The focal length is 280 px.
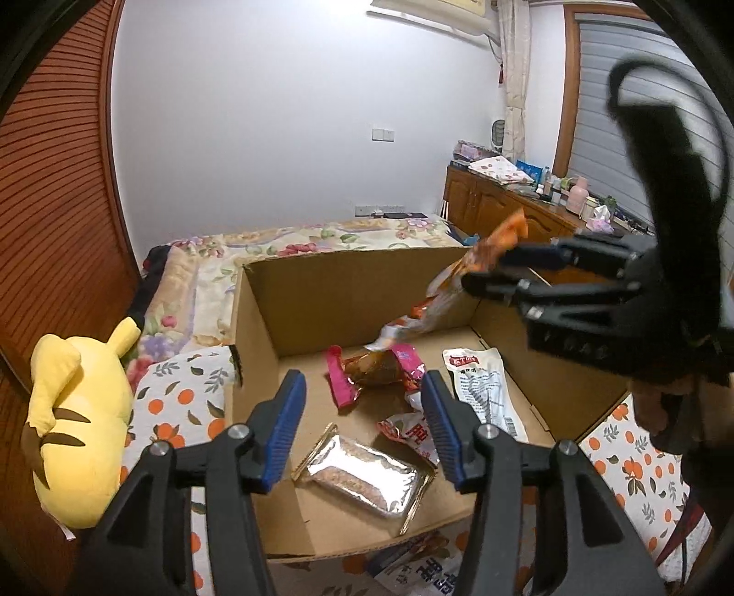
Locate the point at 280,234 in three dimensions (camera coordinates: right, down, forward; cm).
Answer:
(-38.8, -32.1, 123.7)

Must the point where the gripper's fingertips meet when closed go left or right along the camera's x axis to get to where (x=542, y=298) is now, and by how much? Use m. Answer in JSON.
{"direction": "right", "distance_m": 0.087}

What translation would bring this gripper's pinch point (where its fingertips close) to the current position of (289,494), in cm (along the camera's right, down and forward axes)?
(-5.5, 10.7, 3.9)

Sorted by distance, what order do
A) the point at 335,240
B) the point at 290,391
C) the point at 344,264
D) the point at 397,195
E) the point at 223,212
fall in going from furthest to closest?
the point at 397,195, the point at 223,212, the point at 335,240, the point at 344,264, the point at 290,391

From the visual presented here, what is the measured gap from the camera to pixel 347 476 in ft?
0.64

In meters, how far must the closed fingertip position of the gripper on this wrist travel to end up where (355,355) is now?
0.20

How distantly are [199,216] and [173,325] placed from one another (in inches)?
56.53

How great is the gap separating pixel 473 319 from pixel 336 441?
0.26 meters

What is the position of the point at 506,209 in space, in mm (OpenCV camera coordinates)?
(919, -613, 1577)

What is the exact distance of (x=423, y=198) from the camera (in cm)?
220.6

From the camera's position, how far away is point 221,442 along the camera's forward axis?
69 mm

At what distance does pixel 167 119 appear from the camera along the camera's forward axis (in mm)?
1185

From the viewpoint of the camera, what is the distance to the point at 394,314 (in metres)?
0.33

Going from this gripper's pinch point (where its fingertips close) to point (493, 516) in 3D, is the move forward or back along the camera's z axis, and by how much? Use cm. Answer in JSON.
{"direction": "back", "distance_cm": 8.5}

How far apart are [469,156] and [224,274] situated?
1878 millimetres

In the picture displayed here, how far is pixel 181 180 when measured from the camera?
1488 mm

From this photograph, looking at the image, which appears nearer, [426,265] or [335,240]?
[426,265]

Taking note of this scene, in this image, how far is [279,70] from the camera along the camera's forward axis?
1270mm

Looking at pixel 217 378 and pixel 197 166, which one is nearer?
pixel 217 378

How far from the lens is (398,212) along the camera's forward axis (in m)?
2.22

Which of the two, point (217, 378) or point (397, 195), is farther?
point (397, 195)

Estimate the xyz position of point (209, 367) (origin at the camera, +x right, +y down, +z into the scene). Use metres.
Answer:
(-0.184, 0.076, 0.294)

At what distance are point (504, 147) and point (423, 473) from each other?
7.260 ft

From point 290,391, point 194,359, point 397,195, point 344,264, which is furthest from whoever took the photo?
point 397,195

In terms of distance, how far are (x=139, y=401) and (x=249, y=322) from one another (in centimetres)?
19.2

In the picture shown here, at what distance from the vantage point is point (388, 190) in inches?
81.53

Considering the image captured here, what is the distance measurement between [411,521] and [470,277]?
0.20 metres
